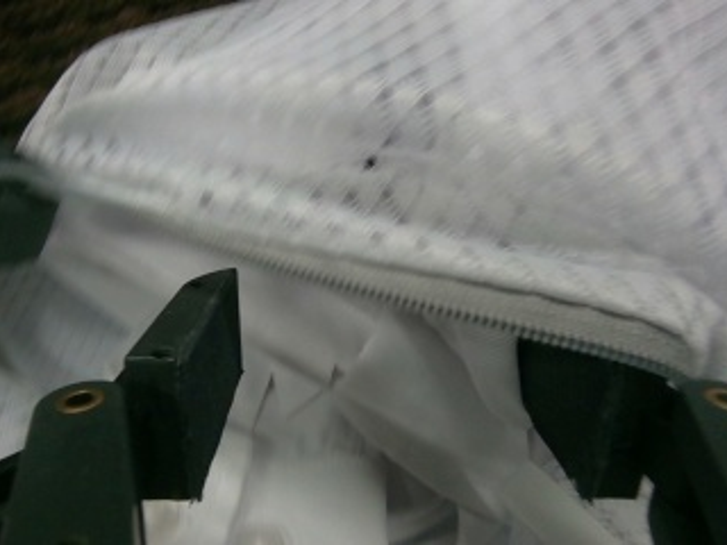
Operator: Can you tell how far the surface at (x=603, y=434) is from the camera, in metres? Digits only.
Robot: 0.078
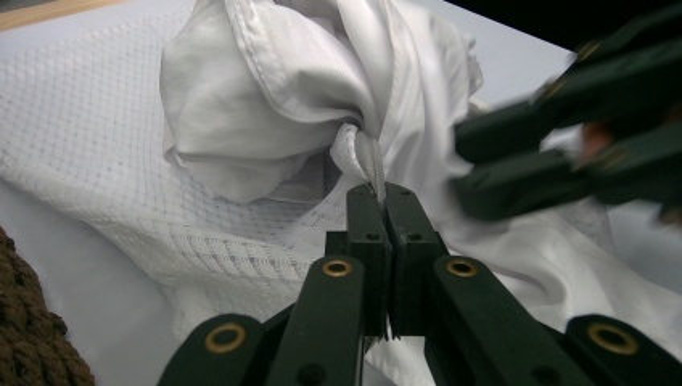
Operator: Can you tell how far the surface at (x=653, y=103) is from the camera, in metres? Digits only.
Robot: 0.131
